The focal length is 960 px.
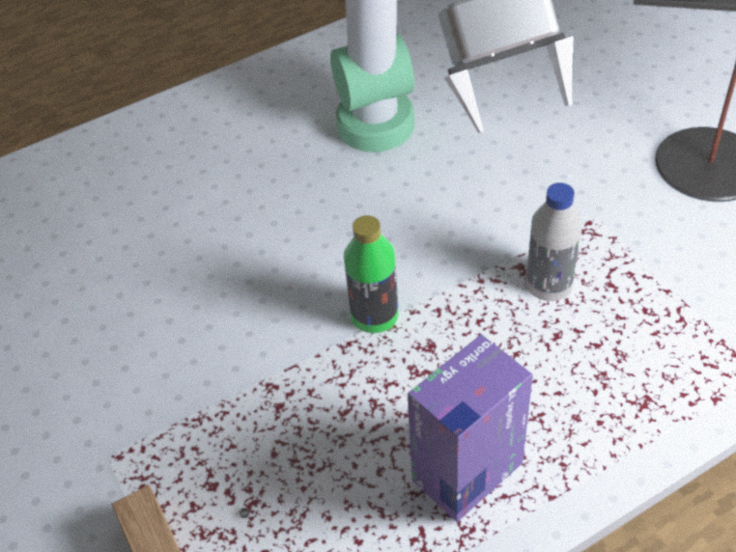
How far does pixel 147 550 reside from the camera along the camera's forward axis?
36.13 inches

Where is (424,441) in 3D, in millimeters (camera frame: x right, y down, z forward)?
(53, 156, 906)

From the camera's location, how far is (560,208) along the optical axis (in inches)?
40.82

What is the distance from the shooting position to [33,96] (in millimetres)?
2651

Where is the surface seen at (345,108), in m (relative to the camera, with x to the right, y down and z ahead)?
(-0.031, -0.226, 1.300)

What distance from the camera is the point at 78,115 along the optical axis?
2.59m

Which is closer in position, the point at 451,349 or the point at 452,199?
the point at 451,349

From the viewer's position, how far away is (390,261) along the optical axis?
1049 mm

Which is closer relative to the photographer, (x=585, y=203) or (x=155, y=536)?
(x=155, y=536)

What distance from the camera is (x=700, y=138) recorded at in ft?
4.24

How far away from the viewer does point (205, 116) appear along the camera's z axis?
55.10 inches

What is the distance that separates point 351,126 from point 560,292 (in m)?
0.38

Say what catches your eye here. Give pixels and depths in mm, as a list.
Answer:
- block (148, 532): 930 mm
- bottle (553, 245): 1063 mm
- box (468, 426): 844 mm

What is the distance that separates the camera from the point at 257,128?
1.37 m

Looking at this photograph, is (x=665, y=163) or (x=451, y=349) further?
(x=665, y=163)

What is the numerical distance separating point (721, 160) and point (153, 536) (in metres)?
0.85

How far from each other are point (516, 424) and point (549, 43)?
0.35 meters

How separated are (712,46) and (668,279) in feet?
1.54
